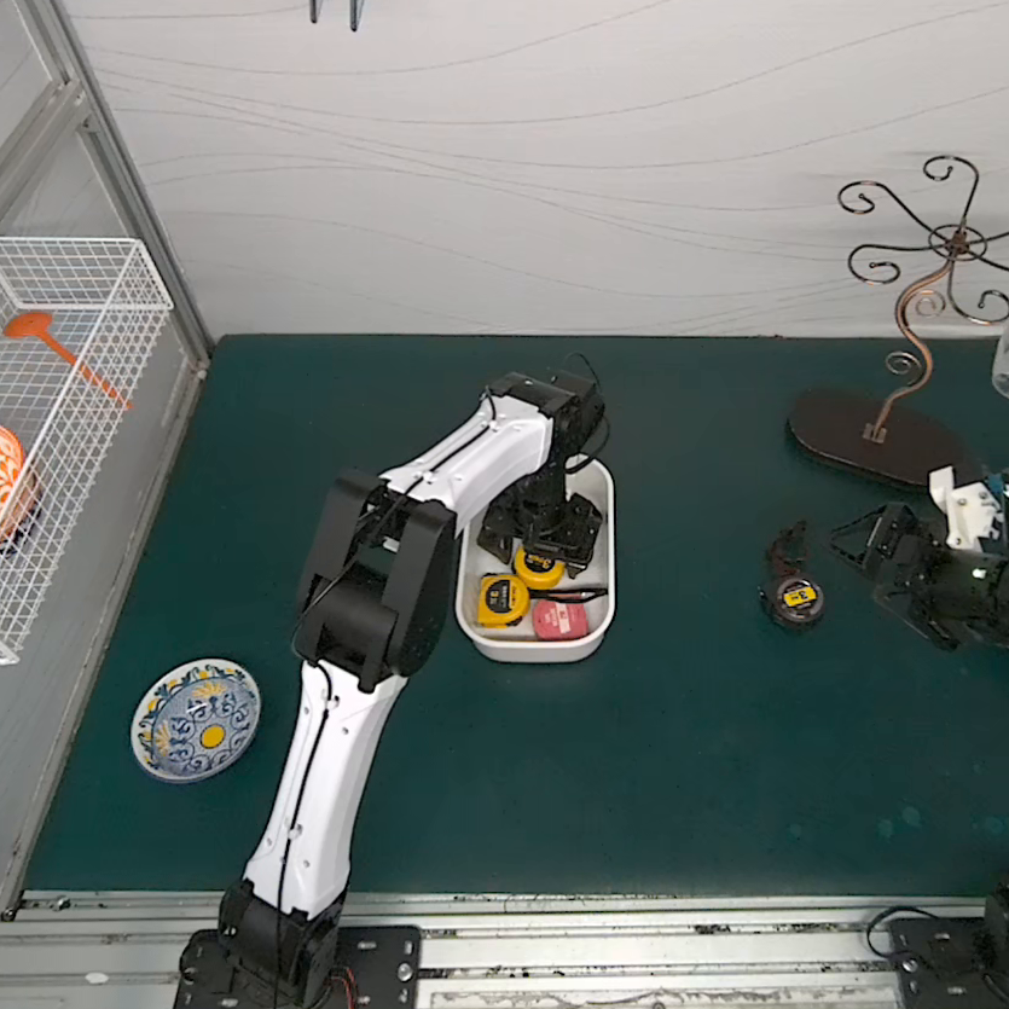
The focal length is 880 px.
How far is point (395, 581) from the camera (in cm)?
59.8
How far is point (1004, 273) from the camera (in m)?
0.861
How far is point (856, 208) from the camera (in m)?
0.918
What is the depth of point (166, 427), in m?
1.181
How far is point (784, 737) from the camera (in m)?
0.889
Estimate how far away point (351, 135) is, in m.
1.022
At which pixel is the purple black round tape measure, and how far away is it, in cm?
(800, 597), 94.4 cm
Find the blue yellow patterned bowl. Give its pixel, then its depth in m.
(203, 713), 0.885 m
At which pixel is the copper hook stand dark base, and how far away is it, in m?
(894, 433), 1.109 m
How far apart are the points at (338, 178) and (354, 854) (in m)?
0.746
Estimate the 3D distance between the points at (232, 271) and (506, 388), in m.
0.579
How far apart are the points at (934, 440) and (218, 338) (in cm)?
97.4
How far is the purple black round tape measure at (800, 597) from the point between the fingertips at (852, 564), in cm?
15.0
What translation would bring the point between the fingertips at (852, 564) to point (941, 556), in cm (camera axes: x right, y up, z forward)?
4.4, 2.2, -9.3
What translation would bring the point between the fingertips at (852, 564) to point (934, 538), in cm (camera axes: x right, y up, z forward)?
3.8, 3.7, -9.5
